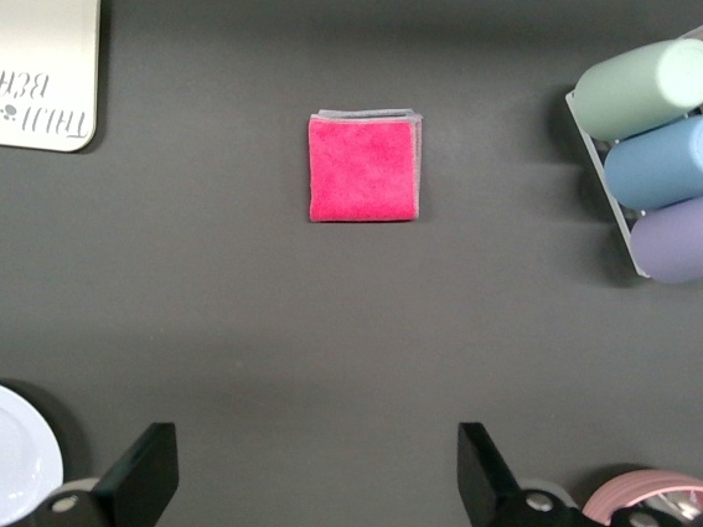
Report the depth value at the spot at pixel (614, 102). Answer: 432 mm
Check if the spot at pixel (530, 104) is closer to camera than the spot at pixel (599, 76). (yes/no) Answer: no
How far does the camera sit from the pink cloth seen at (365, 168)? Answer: 529 mm
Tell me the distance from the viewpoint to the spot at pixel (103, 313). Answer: 578 mm
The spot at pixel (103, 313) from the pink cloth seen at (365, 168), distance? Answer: 363 mm
